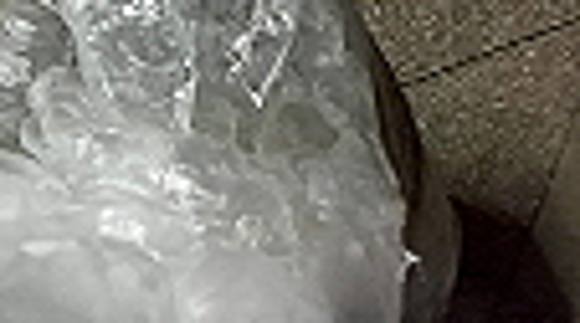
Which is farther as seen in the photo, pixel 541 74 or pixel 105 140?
pixel 541 74

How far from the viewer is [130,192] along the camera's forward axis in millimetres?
124

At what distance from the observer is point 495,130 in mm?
902

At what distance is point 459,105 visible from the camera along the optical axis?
87.8 cm

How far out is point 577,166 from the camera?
0.960 meters

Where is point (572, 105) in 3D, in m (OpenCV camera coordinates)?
(0.539, -0.111, 0.951)

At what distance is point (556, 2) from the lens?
934 mm

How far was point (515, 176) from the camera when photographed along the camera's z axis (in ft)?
3.018

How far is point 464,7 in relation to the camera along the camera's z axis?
2.850ft

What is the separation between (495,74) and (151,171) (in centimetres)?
89.3

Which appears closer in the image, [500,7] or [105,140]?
[105,140]

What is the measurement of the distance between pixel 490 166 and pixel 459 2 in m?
0.306

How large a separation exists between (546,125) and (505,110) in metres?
0.095

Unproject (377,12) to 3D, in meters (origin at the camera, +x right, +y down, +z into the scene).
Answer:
(0.149, -0.258, 0.810)

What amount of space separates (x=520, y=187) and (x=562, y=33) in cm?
31.1

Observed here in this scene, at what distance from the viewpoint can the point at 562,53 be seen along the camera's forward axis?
0.944 metres

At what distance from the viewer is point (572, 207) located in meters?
0.961

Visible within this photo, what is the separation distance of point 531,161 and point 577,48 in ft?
0.804

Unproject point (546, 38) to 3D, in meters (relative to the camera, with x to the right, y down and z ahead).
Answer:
(0.487, -0.238, 0.933)

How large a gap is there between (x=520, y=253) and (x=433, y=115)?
12.08 inches
